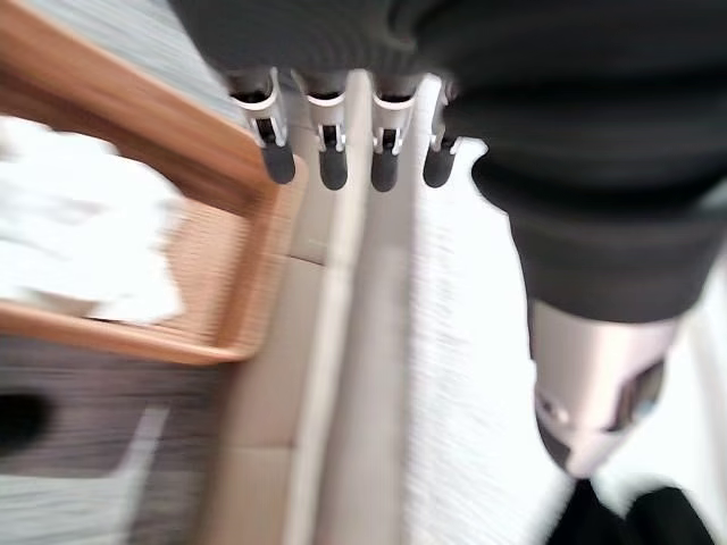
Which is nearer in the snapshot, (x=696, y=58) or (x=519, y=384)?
(x=696, y=58)

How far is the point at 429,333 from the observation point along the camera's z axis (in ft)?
1.20

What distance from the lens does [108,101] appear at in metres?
0.42

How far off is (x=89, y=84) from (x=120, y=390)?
39.5cm

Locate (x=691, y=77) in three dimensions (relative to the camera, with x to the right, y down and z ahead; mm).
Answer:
(43, -29, 47)

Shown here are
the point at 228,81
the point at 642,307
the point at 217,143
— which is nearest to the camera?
the point at 642,307

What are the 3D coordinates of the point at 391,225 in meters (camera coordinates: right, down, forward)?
(0.026, -0.086, 0.454)

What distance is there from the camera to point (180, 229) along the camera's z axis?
0.47m

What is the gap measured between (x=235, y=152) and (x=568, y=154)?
1.619 ft

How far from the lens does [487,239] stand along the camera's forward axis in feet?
1.38

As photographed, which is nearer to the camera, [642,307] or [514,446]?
[642,307]

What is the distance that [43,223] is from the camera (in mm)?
330

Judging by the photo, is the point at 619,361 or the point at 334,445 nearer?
the point at 619,361

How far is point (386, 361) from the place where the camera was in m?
0.38

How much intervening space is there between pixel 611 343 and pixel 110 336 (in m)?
0.42

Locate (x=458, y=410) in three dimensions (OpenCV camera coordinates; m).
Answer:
(0.082, 0.112, 0.334)

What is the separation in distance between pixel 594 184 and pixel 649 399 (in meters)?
0.08

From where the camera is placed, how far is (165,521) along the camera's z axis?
50.8cm

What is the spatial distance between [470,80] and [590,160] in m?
0.03

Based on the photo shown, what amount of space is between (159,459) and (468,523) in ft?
1.50

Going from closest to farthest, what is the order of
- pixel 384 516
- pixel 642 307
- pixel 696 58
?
1. pixel 696 58
2. pixel 642 307
3. pixel 384 516

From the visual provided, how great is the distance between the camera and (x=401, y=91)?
13.3cm

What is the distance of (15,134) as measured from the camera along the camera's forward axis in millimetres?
322
